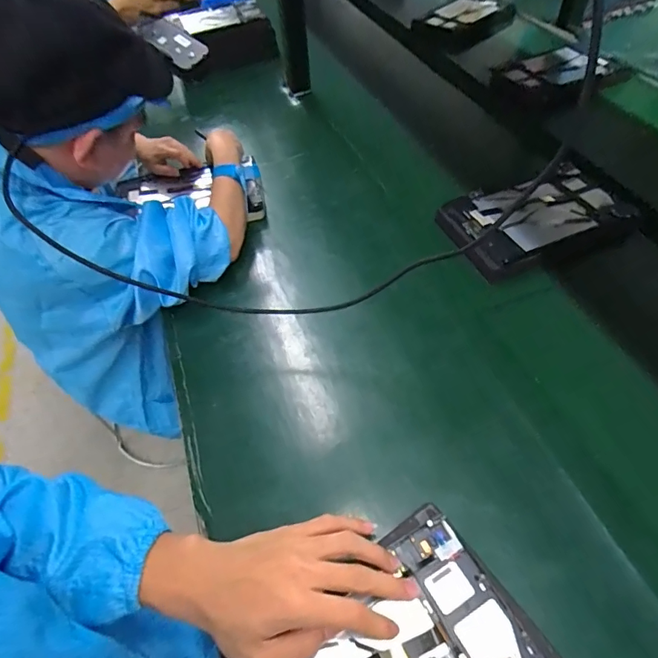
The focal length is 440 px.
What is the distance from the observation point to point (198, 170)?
76.1cm

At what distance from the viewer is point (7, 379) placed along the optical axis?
143.4 cm

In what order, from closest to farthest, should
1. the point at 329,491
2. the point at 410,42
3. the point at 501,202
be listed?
the point at 329,491 → the point at 501,202 → the point at 410,42

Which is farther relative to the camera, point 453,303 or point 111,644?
point 453,303

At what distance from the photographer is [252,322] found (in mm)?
570

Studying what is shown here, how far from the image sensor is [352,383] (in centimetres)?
51.6

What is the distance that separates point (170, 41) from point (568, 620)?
2.500ft

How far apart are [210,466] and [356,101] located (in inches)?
33.15

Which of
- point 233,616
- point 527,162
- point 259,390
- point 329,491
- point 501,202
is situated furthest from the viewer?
point 527,162

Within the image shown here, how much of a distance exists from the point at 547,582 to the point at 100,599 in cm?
37.2

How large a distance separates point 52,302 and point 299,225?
1.203 feet

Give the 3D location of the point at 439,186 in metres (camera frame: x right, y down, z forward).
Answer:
(0.254, -0.326, 1.008)

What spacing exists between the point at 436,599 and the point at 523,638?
69mm

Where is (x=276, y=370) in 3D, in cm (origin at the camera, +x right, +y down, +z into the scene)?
(-6.4, 5.0, 53.4)

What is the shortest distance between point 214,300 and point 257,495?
0.903 feet

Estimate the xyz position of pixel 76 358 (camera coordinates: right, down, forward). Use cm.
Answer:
(-40.0, 4.7, 69.6)

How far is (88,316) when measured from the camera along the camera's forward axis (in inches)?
23.93

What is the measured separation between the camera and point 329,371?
0.53 m

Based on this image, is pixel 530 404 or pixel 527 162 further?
pixel 527 162

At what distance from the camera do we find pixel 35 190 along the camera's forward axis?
52.0 cm

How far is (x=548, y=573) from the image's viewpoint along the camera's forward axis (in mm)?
387

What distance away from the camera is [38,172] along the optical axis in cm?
50.4

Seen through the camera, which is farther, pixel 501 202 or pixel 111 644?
pixel 501 202
